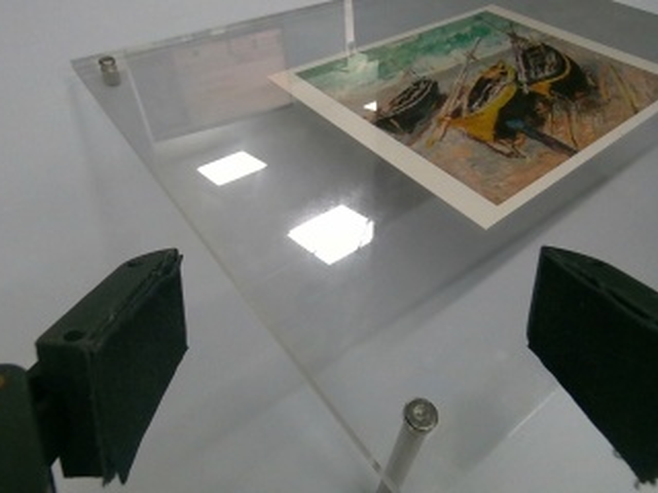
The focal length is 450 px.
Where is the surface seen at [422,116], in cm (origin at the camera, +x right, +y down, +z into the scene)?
(4.0, -5.7, 19.6)

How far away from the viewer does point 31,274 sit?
0.545 ft

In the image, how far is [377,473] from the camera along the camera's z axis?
0.506 feet

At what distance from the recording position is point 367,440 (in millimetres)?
160

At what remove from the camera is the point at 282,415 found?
0.159 m

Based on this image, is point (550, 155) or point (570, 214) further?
point (570, 214)

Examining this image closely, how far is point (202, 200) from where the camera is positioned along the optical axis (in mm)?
200

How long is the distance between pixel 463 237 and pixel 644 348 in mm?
149

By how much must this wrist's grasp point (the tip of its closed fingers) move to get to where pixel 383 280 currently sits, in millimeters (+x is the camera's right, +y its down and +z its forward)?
(19, 8, 84)

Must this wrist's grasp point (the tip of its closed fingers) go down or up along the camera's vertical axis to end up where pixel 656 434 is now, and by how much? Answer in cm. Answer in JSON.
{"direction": "down", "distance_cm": 2.2}

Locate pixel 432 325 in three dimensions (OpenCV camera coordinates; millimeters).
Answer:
(43, 33, 190)

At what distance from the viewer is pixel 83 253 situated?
0.573 feet

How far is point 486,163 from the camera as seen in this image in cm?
17.4

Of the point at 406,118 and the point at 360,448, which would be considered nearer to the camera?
the point at 360,448

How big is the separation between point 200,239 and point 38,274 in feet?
0.209

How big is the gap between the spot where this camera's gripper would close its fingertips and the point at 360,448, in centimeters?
7.8

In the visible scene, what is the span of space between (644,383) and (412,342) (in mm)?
115

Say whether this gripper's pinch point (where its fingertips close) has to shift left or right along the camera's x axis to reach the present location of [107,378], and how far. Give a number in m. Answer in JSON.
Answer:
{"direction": "left", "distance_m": 0.038}

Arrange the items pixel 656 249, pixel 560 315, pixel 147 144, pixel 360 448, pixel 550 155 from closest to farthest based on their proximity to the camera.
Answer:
1. pixel 560 315
2. pixel 360 448
3. pixel 550 155
4. pixel 147 144
5. pixel 656 249

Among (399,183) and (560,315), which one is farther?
(399,183)

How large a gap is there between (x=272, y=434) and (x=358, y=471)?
32 mm

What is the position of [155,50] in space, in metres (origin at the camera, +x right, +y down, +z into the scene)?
(-0.098, -0.111, 0.245)

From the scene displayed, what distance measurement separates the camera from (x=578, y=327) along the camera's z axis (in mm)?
86

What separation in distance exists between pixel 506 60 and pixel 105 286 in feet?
0.771

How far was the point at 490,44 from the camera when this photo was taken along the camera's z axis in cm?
25.3

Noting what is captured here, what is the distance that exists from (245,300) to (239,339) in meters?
0.017

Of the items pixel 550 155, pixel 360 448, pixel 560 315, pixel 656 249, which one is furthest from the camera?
pixel 656 249
